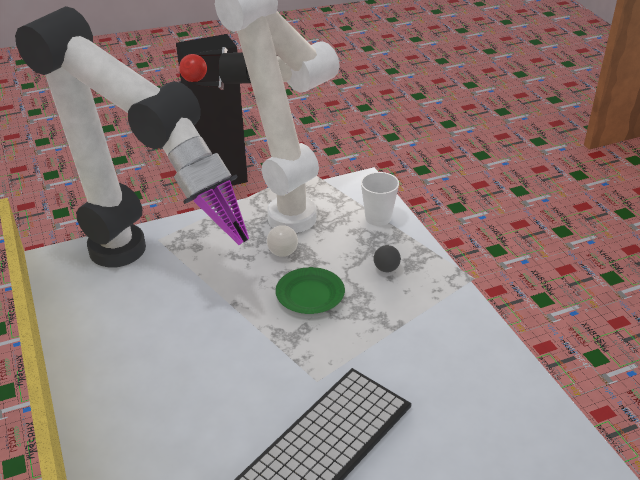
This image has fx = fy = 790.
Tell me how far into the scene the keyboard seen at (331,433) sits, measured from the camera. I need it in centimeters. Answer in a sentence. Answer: The distance between the lens and the keyboard seen at (331,433) is 132 centimetres.
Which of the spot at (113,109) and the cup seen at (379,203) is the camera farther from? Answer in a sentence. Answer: Of the spot at (113,109) and the cup seen at (379,203), the one sitting further away is the spot at (113,109).
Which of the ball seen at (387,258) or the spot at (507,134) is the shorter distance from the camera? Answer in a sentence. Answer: Looking at the ball seen at (387,258) and the spot at (507,134), what sits nearer the lens is the ball seen at (387,258).
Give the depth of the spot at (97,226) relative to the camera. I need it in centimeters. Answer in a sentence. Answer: The distance between the lens and the spot at (97,226) is 162 centimetres.
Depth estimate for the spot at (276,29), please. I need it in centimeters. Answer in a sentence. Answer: Judging by eye, the spot at (276,29) is 160 centimetres from the camera.
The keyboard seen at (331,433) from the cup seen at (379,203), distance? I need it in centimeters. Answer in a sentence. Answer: The actual distance between the keyboard seen at (331,433) and the cup seen at (379,203) is close to 59 centimetres.
